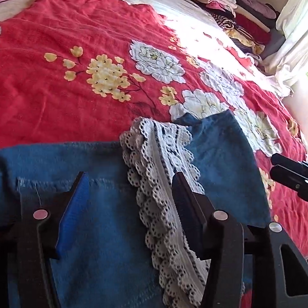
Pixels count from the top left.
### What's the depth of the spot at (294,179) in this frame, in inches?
about 7.1in

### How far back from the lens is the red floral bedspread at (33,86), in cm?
about 18.4cm

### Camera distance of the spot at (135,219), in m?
about 0.149m

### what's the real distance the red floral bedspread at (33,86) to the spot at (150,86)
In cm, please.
about 16.2cm

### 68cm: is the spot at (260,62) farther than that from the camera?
yes

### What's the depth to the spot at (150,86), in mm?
about 275mm

